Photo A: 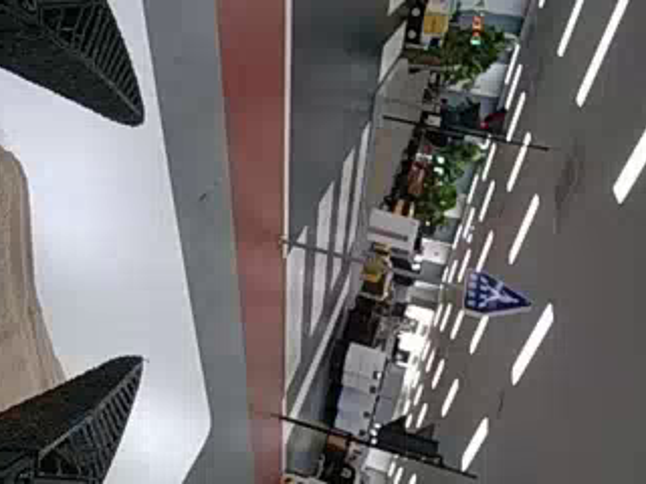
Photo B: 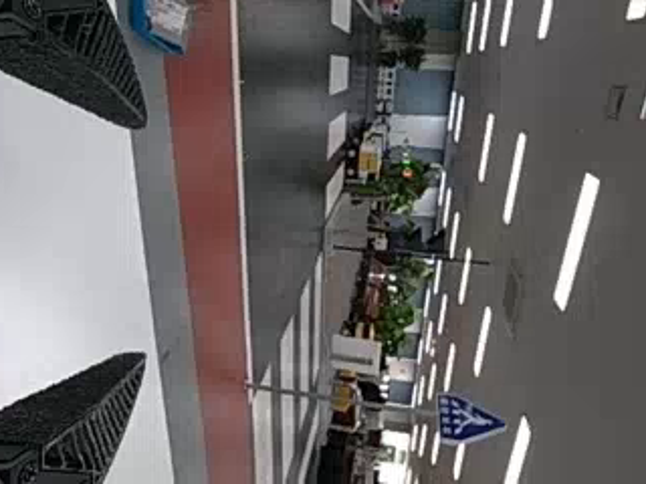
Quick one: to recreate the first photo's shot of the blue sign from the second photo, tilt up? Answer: no
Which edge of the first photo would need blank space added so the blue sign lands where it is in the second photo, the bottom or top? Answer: top
